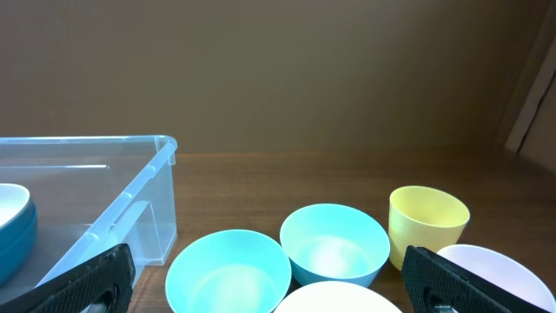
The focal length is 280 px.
As seen in the photo, from the blue bowl at (228, 276) the gripper is off to the right.
Increasing the gripper's distance from the container at (95, 178) requires a lateral move to the right.
Toward the blue bowl at (228, 276), the container at (95, 178) must move in the image in this vertical direction: down.
